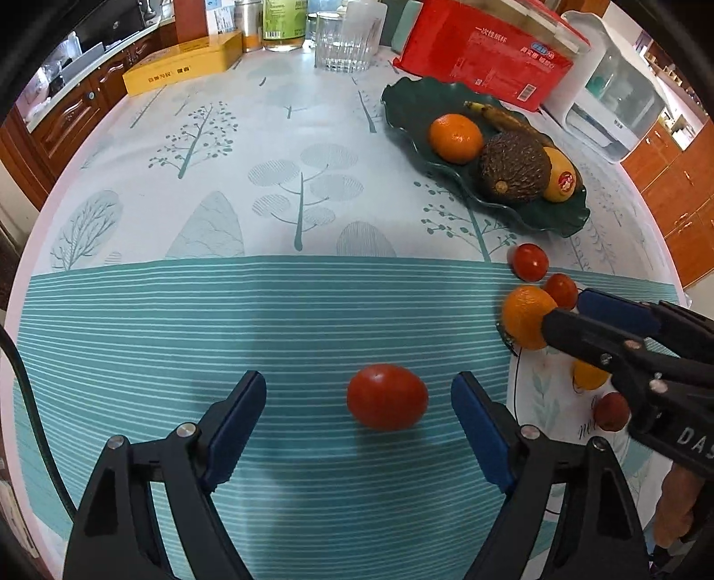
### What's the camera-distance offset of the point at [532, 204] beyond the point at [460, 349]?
5.6 centimeters.

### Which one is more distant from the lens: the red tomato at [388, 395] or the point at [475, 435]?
The red tomato at [388, 395].

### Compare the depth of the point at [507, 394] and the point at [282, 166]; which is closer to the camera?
The point at [507, 394].

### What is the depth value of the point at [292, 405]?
12.7 centimeters.

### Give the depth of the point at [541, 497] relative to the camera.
4.3 centimeters.

